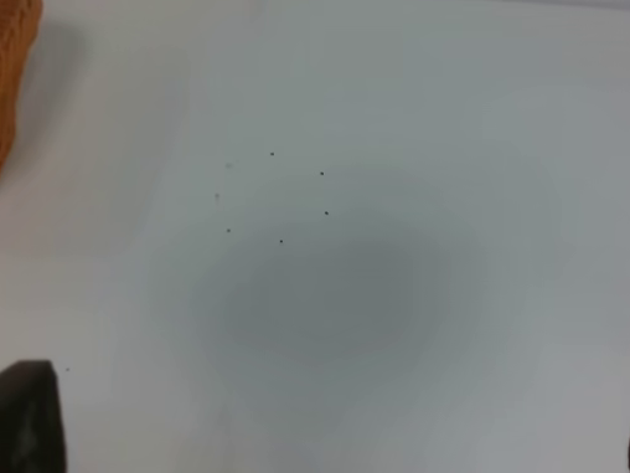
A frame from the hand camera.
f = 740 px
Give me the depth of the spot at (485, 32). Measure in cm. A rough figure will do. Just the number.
64

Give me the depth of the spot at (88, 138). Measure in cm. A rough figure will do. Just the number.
56

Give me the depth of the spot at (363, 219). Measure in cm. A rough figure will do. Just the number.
50

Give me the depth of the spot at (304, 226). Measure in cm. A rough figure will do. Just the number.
50

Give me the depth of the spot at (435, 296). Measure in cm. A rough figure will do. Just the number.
46

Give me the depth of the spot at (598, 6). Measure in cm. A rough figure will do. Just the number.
68

